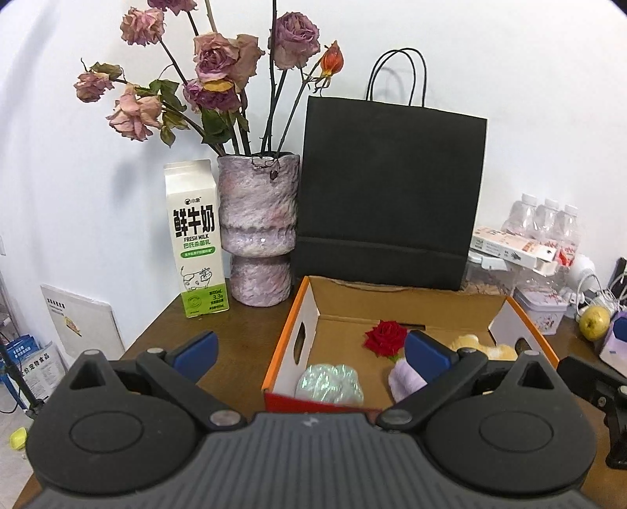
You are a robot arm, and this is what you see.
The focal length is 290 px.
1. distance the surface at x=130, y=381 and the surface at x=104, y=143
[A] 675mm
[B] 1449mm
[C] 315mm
[A]
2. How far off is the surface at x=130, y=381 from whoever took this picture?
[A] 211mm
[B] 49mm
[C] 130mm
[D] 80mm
[D]
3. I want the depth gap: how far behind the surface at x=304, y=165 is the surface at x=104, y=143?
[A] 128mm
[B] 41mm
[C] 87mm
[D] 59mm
[A]
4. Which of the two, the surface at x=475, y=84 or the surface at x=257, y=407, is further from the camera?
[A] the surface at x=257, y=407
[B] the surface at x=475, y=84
[B]
